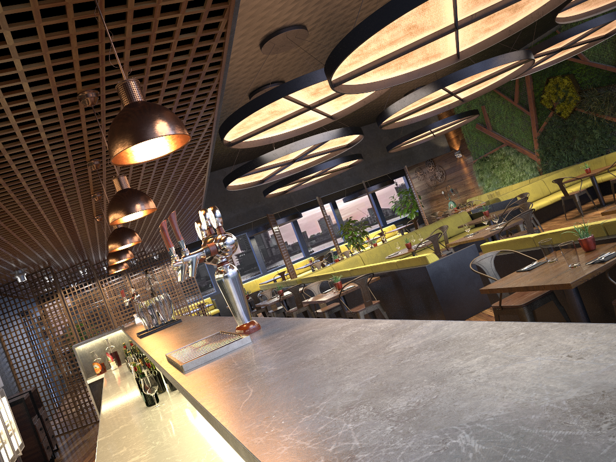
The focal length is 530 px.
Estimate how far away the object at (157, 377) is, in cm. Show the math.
Opposite edges: (150, 360), (163, 392)
Real span ≈ 24.9 cm
Span in pixels = sqrt((163 - 150)^2 + (392 - 360)^2) = 35 px
Depth = focal length * real span / span in pixels = 530 * 24.9 / 35 = 377.1 cm
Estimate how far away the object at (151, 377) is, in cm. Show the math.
Opposite edges: (150, 361), (152, 394)
Real span ≈ 24.7 cm
Span in pixels = sqrt((152 - 150)^2 + (394 - 361)^2) = 33 px
Depth = focal length * real span / span in pixels = 530 * 24.7 / 33 = 396.7 cm
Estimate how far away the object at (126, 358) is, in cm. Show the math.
Opposite edges: (125, 345), (129, 370)
Real span ≈ 28.2 cm
Span in pixels = sqrt((129 - 125)^2 + (370 - 345)^2) = 25 px
Depth = focal length * real span / span in pixels = 530 * 28.2 / 25 = 597.8 cm
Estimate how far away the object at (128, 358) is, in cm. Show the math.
Opposite edges: (126, 348), (131, 372)
Real span ≈ 27.4 cm
Span in pixels = sqrt((131 - 126)^2 + (372 - 348)^2) = 25 px
Depth = focal length * real span / span in pixels = 530 * 27.4 / 25 = 580.9 cm
